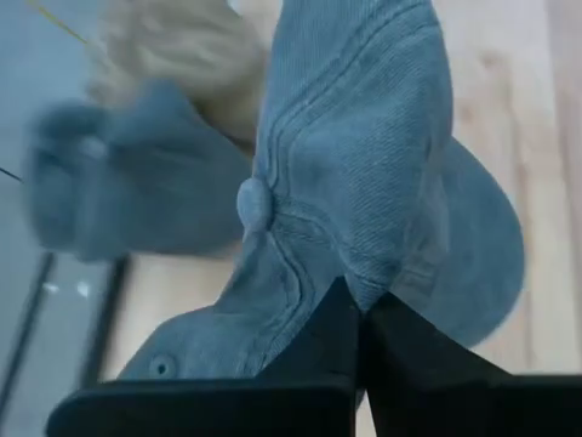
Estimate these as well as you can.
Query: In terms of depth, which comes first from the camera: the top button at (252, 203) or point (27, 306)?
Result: The closer one is the top button at (252, 203).
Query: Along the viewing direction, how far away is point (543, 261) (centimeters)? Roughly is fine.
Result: Estimated at 39 centimeters.
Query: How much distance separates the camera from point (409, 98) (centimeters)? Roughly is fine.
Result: About 10 centimeters.
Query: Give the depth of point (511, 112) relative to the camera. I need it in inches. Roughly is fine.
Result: The depth is 18 inches.
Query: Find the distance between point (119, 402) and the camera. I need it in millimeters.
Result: Point (119, 402) sits about 35 millimeters away.
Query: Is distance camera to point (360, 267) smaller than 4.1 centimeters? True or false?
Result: false
